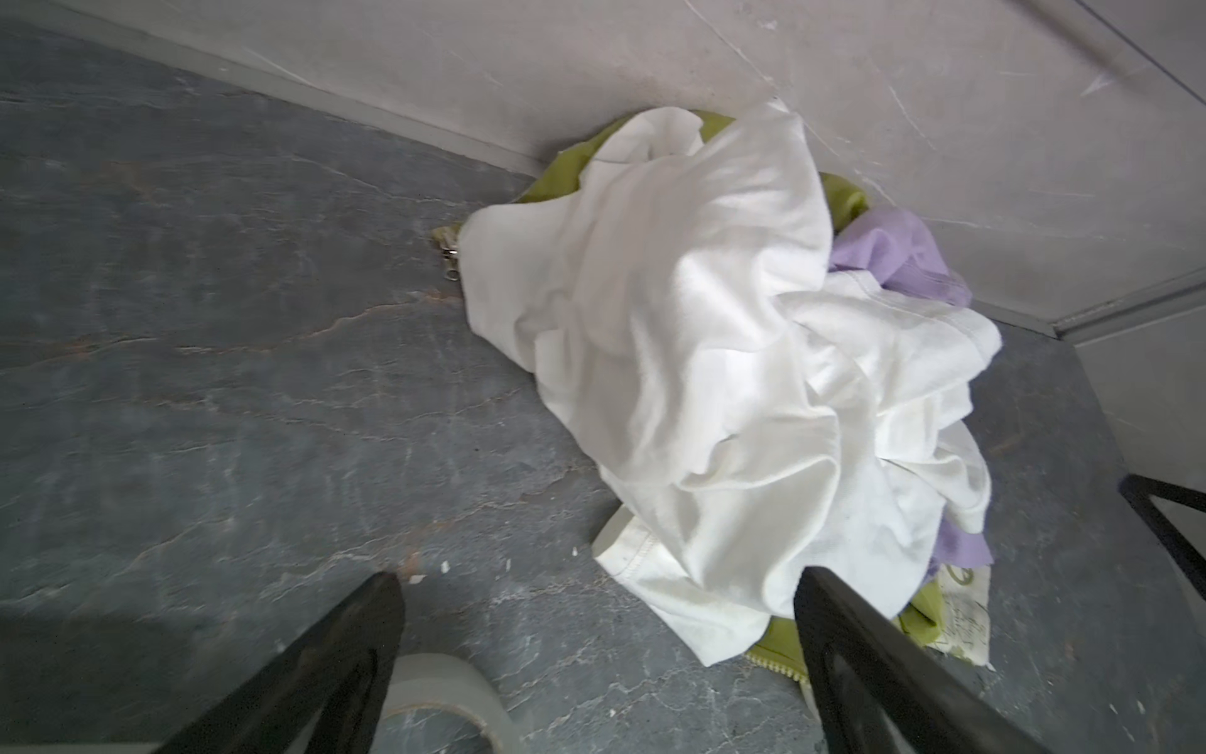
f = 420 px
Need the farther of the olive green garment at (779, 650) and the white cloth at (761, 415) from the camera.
The olive green garment

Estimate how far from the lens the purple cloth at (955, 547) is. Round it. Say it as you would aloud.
Twenty-eight centimetres

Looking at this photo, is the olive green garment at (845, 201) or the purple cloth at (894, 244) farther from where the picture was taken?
The olive green garment

